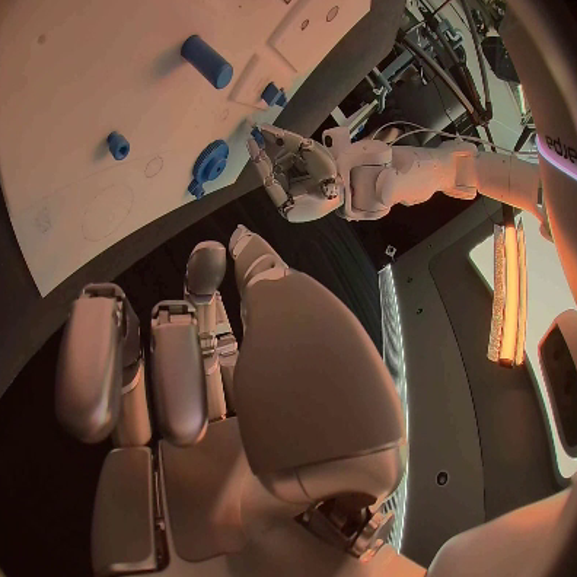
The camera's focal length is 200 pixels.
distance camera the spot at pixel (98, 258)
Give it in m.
0.169

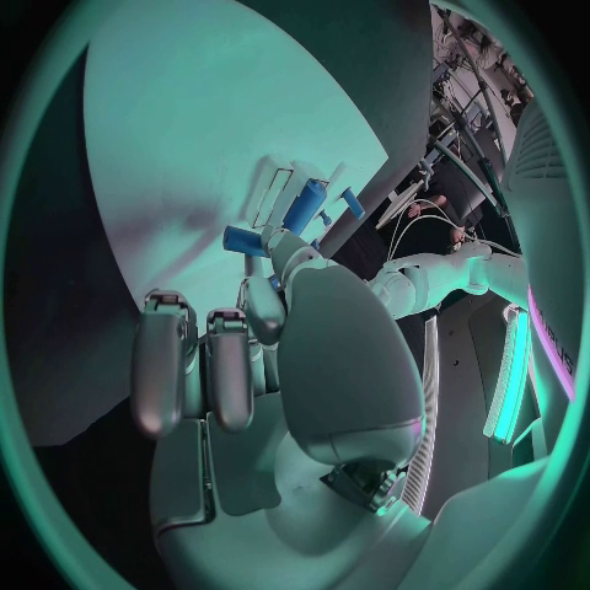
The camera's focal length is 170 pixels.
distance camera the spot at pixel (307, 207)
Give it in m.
0.150

